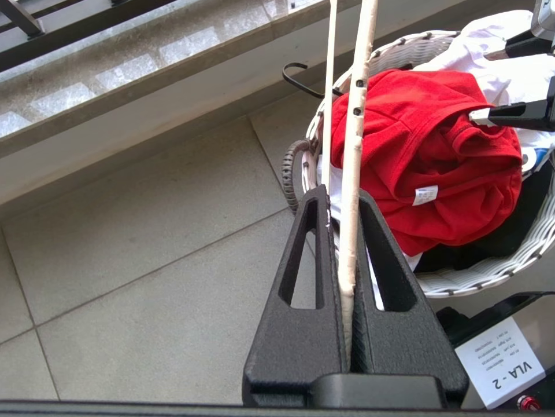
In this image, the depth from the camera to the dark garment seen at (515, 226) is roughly 51.3 centimeters.
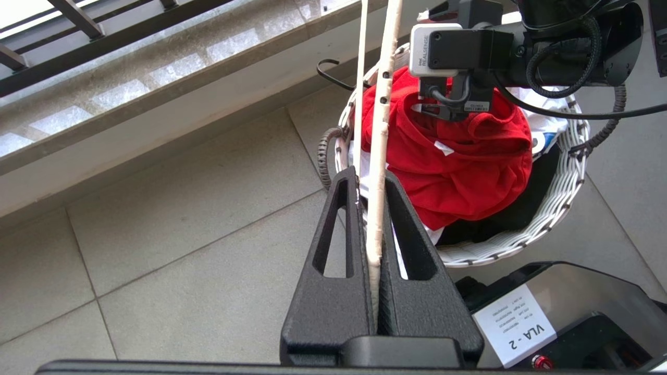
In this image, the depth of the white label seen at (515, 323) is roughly 54.7 centimeters.
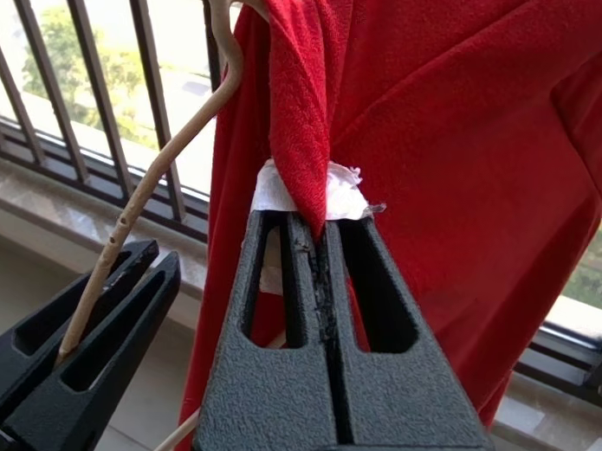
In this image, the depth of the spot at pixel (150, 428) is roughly 94.1 centimeters.
